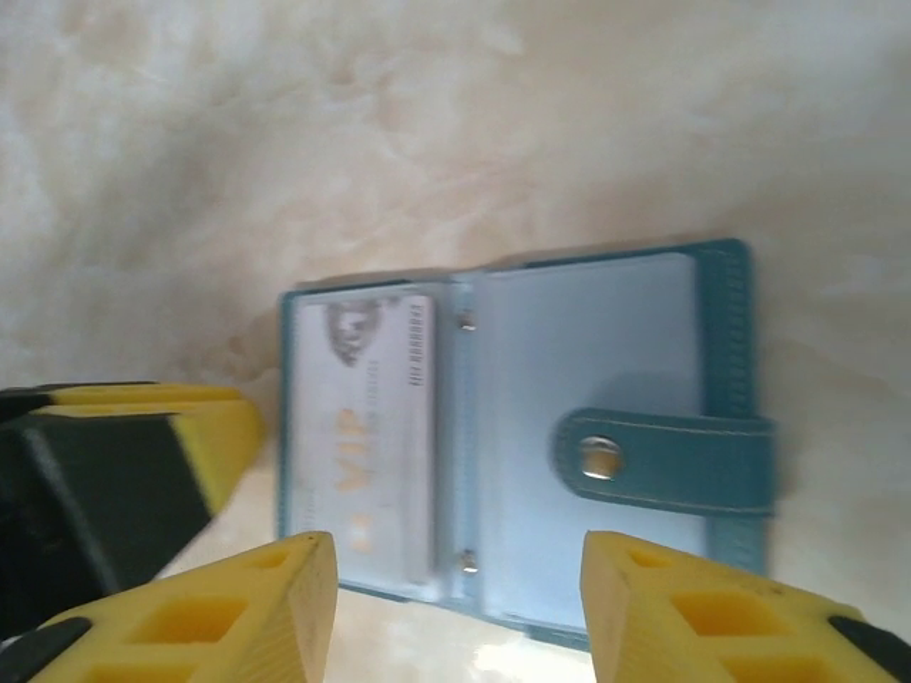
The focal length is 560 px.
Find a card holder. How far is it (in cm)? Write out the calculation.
Position in the image: (595, 383)
Endpoints: (502, 269), (544, 639)
Apparent size = sqrt((544 - 502)^2 + (639 - 269)^2) = 372 px
Actual size ≈ 10.3 cm
Depth = focal length * actual size / apparent size = 560 * 10.3 / 372 = 15.5 cm
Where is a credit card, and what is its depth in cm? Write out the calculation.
Position in the image: (362, 434)
Endpoints: (362, 299), (362, 582)
Apparent size = 582 - 299 = 283 px
Actual size ≈ 9.1 cm
Depth = focal length * actual size / apparent size = 560 * 9.1 / 283 = 18.0 cm
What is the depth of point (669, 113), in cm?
14.6
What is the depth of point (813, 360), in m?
0.126
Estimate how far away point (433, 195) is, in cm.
18.5
